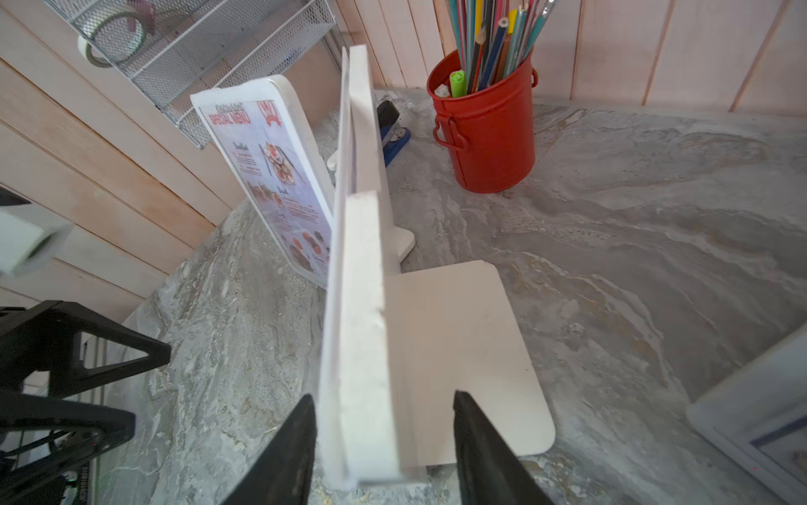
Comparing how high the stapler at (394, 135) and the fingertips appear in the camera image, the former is higher.
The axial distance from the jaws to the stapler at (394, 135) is 41 cm.
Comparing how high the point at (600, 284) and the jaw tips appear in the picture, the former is higher.
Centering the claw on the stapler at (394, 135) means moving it 1 cm to the right and 4 cm up.
